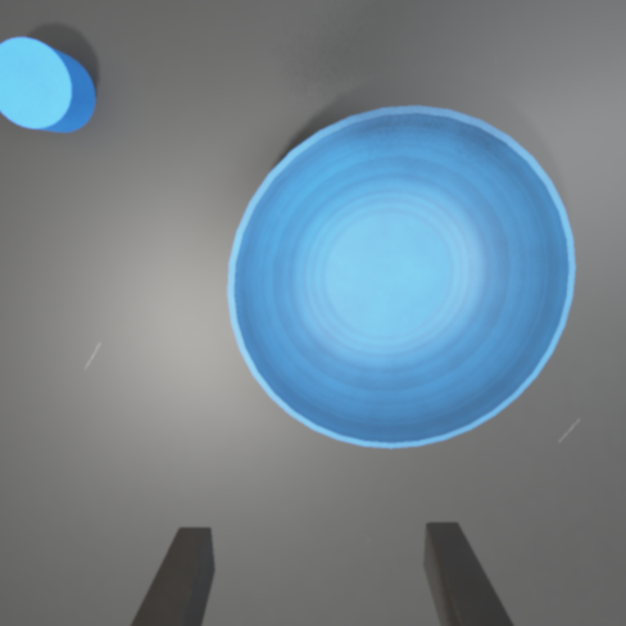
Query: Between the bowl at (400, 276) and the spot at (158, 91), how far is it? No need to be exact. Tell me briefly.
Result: approx 0.16 m
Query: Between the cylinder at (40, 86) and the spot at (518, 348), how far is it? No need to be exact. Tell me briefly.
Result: approx 0.27 m
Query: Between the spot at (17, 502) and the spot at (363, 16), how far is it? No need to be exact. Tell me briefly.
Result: approx 0.36 m
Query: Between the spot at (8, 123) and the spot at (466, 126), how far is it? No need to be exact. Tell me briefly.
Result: approx 0.23 m
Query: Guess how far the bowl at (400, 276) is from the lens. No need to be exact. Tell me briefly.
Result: 0.29 m, roughly.
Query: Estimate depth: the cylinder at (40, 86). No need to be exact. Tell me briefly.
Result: Somewhere near 0.23 m.
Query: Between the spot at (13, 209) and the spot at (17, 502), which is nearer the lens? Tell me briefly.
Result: Looks like the spot at (13, 209).
